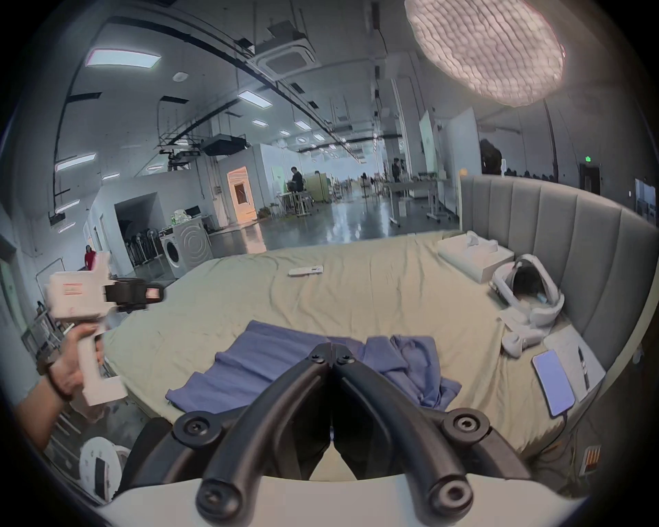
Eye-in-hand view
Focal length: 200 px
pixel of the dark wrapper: No dark wrapper in view.
the crumpled blue shirt at (285, 360) depth value: 1.4 feet.
